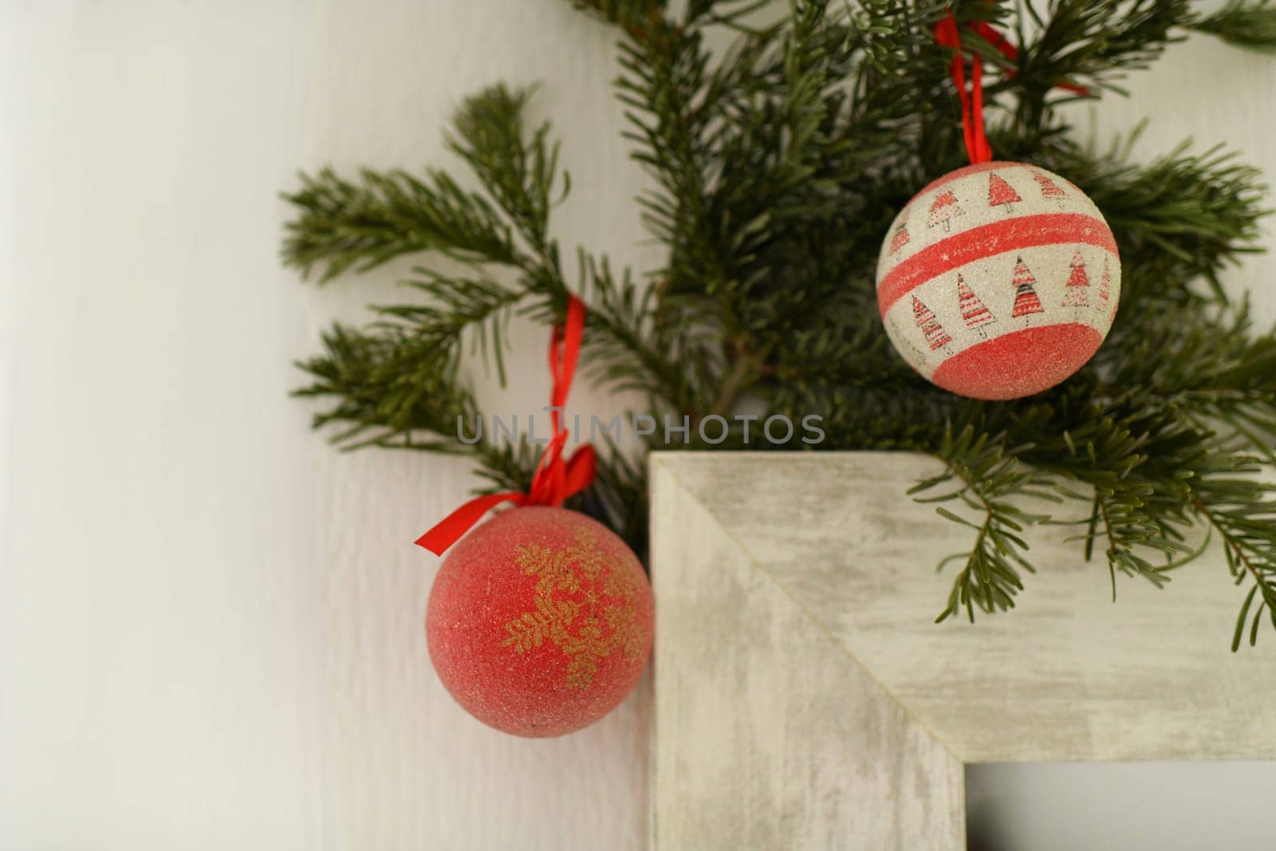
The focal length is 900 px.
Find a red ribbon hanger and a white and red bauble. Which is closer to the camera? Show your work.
Red ribbon hanger: at (552, 459), depth ≈ 34.5 cm
White and red bauble: at (999, 280), depth ≈ 26.3 cm
Depths: 26.3 < 34.5
Closer: white and red bauble
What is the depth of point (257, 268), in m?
0.38
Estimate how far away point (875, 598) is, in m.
0.32
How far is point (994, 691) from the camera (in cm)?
32.1
